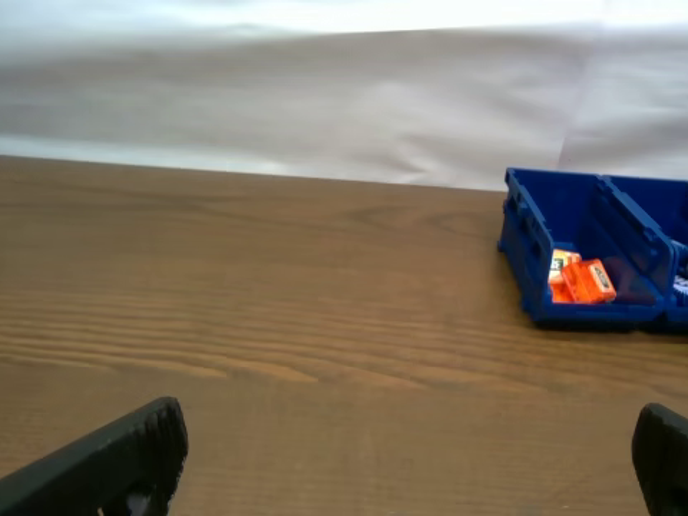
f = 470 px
the tray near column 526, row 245 left/right of gripper: right
the tray forward distance from tips along the tool axis: 30.3 centimetres
